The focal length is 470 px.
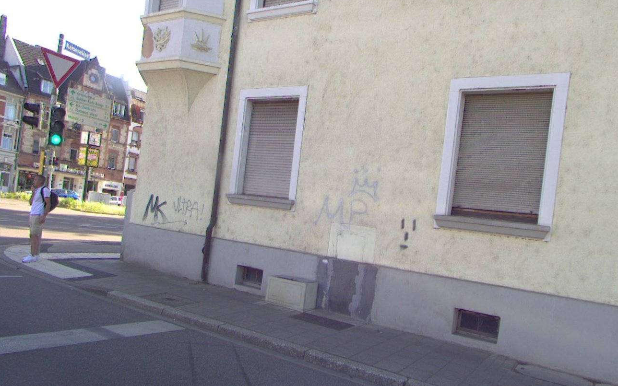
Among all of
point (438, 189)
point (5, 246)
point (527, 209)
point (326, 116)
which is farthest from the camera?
point (5, 246)

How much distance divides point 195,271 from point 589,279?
6675 mm

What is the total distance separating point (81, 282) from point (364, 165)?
5.20 m

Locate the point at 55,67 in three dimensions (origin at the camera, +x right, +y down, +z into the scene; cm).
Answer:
(-535, -254, 1038)

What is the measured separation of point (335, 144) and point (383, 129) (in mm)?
864

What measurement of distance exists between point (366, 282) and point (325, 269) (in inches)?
29.8

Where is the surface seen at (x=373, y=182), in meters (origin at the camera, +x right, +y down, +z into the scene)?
(1.01, -0.14, 7.41)

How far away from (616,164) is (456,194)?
6.58 feet

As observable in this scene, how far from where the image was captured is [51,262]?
9.79 m

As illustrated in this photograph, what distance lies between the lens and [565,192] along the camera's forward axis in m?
5.94

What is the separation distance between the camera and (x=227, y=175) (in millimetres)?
9063

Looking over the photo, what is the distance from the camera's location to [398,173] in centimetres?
718

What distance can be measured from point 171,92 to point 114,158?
61.4m

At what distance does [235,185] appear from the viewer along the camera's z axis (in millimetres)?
8930

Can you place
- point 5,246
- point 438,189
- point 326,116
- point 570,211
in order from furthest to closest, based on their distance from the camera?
point 5,246
point 326,116
point 438,189
point 570,211

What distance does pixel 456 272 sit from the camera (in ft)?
21.6

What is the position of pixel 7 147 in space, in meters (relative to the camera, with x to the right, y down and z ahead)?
(-34.44, -4.96, 55.57)

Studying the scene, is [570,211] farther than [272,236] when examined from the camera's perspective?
No

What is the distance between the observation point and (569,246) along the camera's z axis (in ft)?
19.1

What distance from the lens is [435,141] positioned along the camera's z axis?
6896 millimetres

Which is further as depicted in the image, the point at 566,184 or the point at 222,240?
the point at 222,240

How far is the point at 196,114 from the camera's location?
9.66 m
